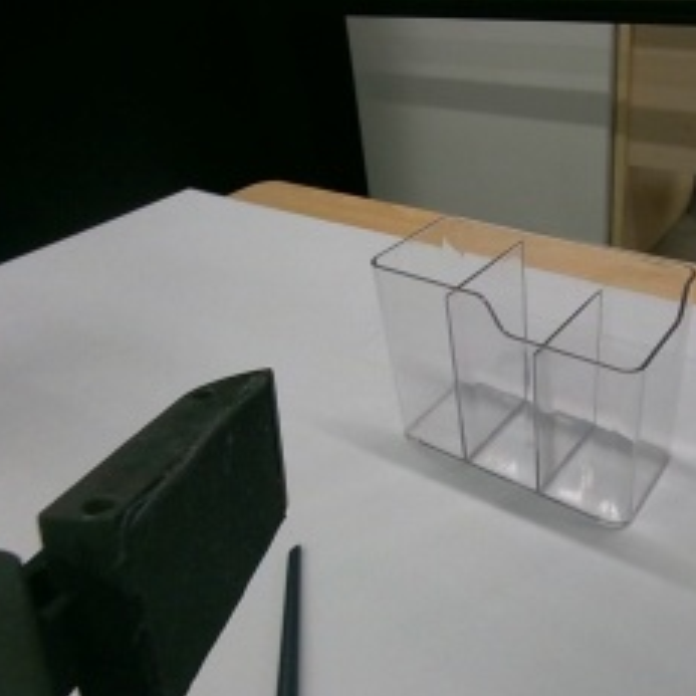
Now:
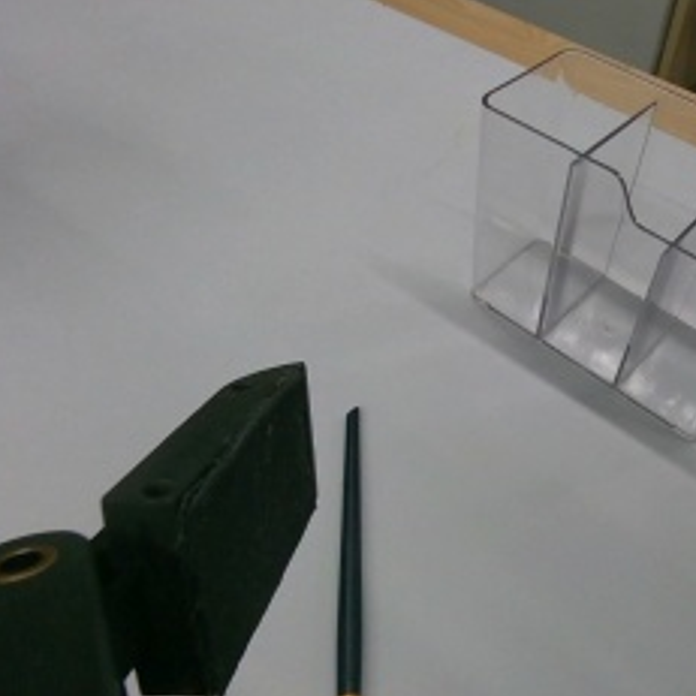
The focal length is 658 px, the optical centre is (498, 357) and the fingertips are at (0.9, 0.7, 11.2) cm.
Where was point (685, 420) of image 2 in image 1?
[604, 510]
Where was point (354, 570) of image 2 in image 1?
[290, 692]
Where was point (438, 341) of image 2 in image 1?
[376, 478]
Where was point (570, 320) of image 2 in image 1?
[497, 442]
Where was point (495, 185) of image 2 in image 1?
[401, 333]
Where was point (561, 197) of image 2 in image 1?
[447, 328]
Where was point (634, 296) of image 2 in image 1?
[528, 402]
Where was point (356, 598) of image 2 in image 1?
out of view
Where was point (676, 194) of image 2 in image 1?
[553, 314]
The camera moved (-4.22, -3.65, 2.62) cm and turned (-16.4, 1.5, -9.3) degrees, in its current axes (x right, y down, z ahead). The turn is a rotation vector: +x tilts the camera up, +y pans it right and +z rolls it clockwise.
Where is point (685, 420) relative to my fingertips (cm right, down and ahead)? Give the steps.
Match in image 1: (604, 510)
Lens distortion: small
Corrected for the turn = (604, 510) rotated by (16.4, -1.5, 9.3) degrees = (573, 333)
Shift in x = 573 - 685 = -112 px
Pixels from centre = 573 - 498 = 75 px
Depth = (focal length * move right - pixels from centre * move ahead) / shift = (658 * (-4.22) - 75 * 2.62) / (-112) = (-2776.76 - 196.5) / (-112) = -2973.26 / (-112) = 26.5 cm
Right of the camera = (x - centre x) * depth / focal length = (685 - 498) * 26.5 / 658 = 7.5 cm
Down from the camera = (y - centre y) * depth / focal length = (420 - 357) * 26.5 / 658 = 2.5 cm
Offset = (right, down, depth) - fingertips = (7.5, 2.5, 26.5) - (0.9, 0.7, 11.2) = (6.6, 1.8, 15.3) cm
Would closing now pinch that exact spot? no
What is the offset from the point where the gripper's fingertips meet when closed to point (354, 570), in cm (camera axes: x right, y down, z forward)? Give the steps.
Match in image 1: (290, 692)
Lens distortion: small
Corrected for the turn = (290, 692) rotated by (16.4, -1.5, 9.3) degrees = (257, 448)
Shift in y = 448 - 570 = -122 px
Pixels from centre = 448 - 357 = 91 px
Depth = (focal length * move down - pixels from centre * move ahead) / shift = (658 * (-3.65) - 91 * 2.62) / (-122) = (-2401.7 - 238.42) / (-122) = -2640.12 / (-122) = 21.6 cm
Right of the camera = (x - centre x) * depth / focal length = (354 - 498) * 21.6 / 658 = -4.7 cm
Down from the camera = (y - centre y) * depth / focal length = (570 - 357) * 21.6 / 658 = 7.0 cm
Offset = (right, down, depth) - fingertips = (-4.7, 7.0, 21.6) - (0.9, 0.7, 11.2) = (-5.6, 6.3, 10.4) cm
Would closing now pinch that exact spot? no
